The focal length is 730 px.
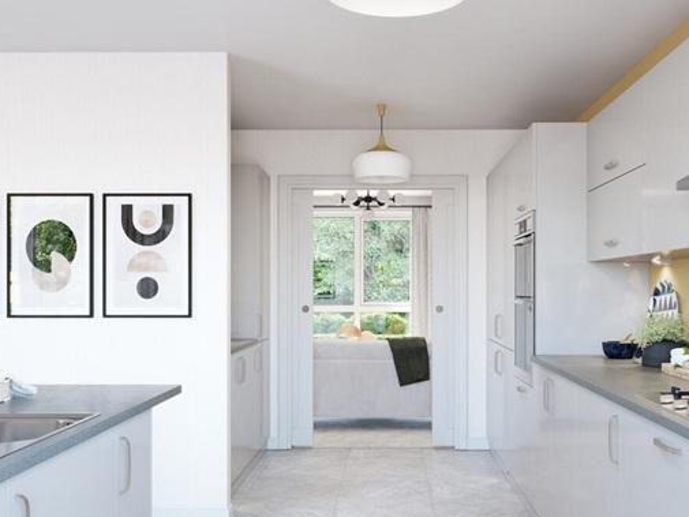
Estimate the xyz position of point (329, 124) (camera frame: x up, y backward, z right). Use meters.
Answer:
(0.95, -5.39, -0.10)

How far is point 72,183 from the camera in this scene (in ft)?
12.8

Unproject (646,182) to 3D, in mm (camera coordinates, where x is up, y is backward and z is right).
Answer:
(307, -2958, 1227)

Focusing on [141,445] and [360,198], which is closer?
[141,445]

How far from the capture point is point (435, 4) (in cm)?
177

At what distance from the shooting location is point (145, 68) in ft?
12.8

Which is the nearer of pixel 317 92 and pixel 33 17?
pixel 33 17

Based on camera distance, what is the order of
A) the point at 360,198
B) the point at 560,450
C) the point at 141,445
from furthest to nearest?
the point at 360,198, the point at 560,450, the point at 141,445

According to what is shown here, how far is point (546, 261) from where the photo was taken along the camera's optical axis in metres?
3.86

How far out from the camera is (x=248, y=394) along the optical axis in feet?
15.3

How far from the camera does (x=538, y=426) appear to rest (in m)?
3.51

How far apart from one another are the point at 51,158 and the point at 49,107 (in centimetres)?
26

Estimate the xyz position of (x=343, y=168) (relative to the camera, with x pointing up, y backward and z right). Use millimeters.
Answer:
(658, -5557, -3)

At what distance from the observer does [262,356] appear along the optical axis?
17.2 feet

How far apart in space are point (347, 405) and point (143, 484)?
4.41 metres

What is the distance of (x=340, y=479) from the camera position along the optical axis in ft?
14.9

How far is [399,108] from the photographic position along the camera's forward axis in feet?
16.0

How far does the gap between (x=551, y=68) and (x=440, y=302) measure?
2053mm

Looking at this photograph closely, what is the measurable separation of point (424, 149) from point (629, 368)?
281cm

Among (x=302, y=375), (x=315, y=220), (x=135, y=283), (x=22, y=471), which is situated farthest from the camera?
(x=315, y=220)

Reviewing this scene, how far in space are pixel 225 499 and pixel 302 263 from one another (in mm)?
2260

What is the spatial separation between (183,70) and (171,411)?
1.74 metres

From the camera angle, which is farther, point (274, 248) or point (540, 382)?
point (274, 248)
